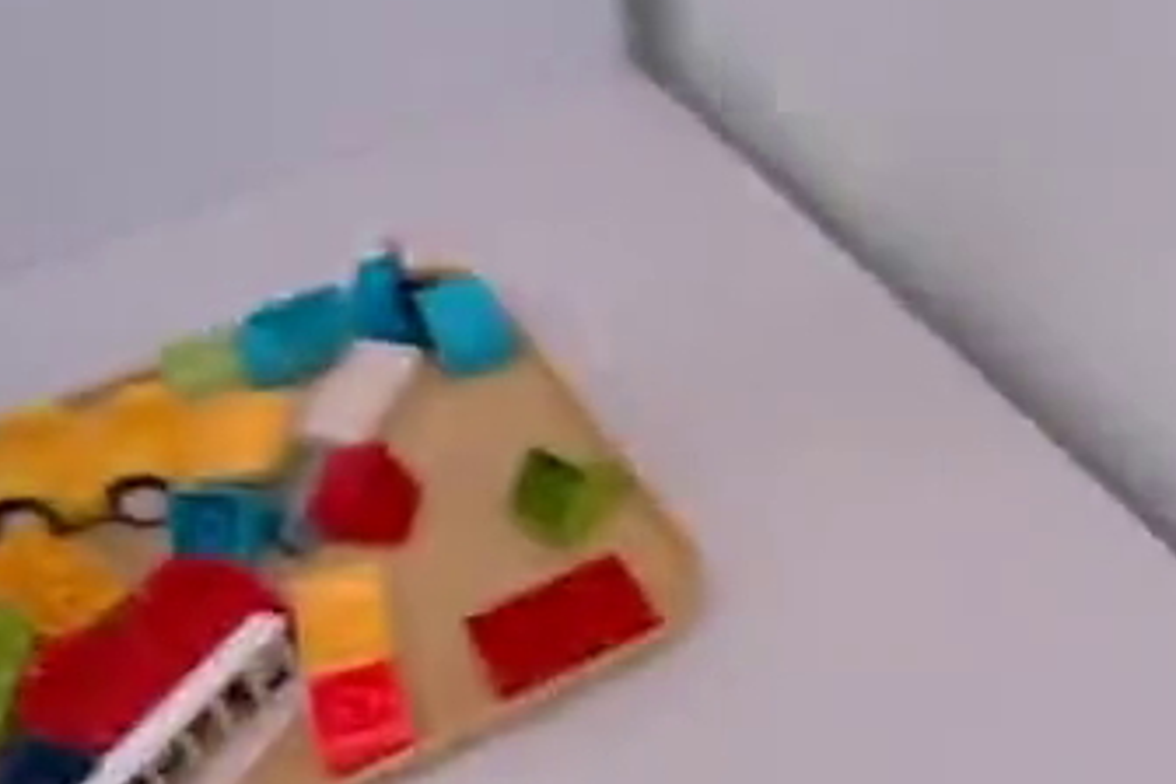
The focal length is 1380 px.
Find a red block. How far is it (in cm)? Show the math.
Location: (561, 624)
Edge pixels: (484, 661), (640, 588)
Size in the image = sqrt((640 - 484)**2 + (661 - 588)**2) = 172 px
True size ~ 6.4 cm
Depth = focal length * true size / size in the image = 1380 * 6.4 / 172 = 51.3 cm
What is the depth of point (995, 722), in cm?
51.0
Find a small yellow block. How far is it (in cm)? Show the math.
Location: (337, 600)
Edge pixels: (298, 623), (388, 609)
Size in the image = sqrt((388 - 298)**2 + (623 - 609)**2) = 91 px
True size ~ 3.4 cm
Depth = focal length * true size / size in the image = 1380 * 3.4 / 91 = 51.6 cm
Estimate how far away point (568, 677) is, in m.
0.51
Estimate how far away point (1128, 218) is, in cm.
54.7
